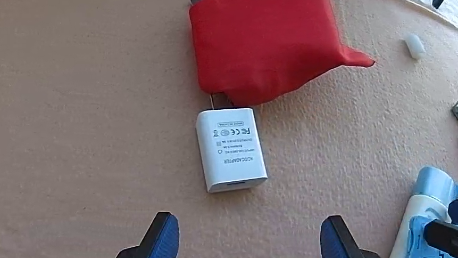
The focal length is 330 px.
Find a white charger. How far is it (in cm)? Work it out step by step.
Pixel: (230, 151)
Endpoints: (200, 154), (260, 143)
Size in pixels = √((260 - 200)² + (154 - 143)²) = 61 px
True size ≈ 3.8 cm
Depth = focal length × true size / size in pixels = 330 × 3.8 / 61 = 20.6 cm
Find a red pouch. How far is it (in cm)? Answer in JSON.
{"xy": [269, 42], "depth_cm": 22.6}
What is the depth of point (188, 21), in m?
0.267
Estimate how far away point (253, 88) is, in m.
0.223
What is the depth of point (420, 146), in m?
0.281
